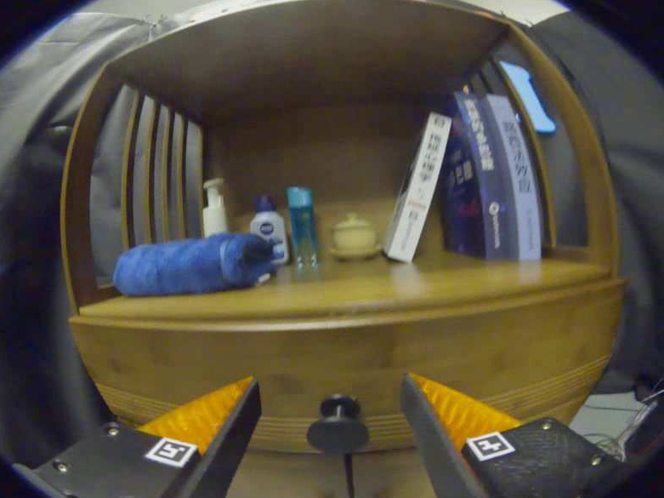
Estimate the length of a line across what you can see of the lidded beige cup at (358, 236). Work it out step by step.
Actual size: about 6.9 cm
Edges: (332, 236), (377, 236)
Apparent size = 377 - 332 = 45 px
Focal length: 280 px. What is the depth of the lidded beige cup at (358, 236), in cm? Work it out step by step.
Depth = focal length * actual size / apparent size = 280 * 6.9 / 45 = 42.9 cm
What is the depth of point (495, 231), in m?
0.302
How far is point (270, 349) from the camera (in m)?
0.177
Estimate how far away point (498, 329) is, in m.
0.169
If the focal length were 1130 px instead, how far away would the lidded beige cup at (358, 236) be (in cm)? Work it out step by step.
Depth = focal length * actual size / apparent size = 1130 * 6.9 / 45 = 173.3 cm
